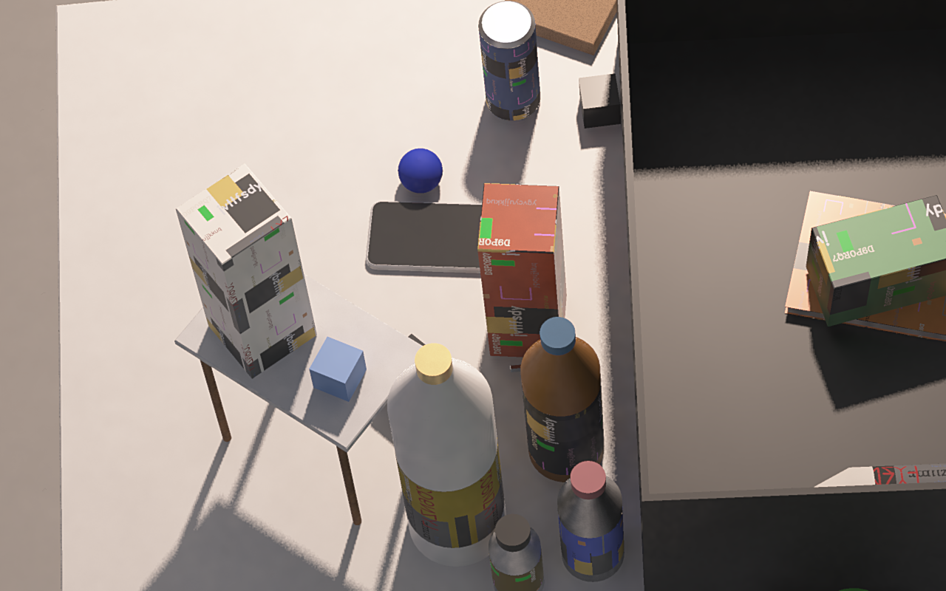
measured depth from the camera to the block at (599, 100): 10 ft
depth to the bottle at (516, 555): 9 ft
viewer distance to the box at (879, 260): 9 ft
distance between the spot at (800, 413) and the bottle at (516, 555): 1 ft
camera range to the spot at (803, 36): 10 ft
